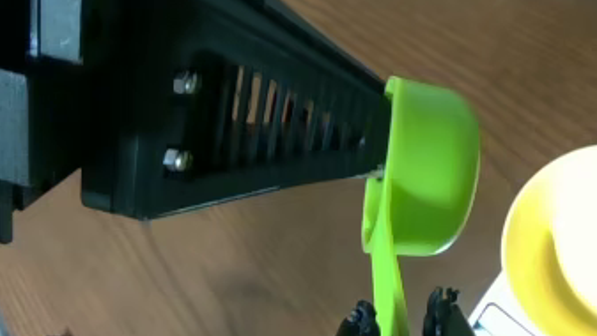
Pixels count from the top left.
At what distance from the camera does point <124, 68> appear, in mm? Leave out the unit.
144
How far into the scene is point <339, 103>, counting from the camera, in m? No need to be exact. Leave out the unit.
0.15
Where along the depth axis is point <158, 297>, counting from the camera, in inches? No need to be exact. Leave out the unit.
24
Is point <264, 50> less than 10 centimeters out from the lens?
No
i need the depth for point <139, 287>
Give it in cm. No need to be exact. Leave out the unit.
62
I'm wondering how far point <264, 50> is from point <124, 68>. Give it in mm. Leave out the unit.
33
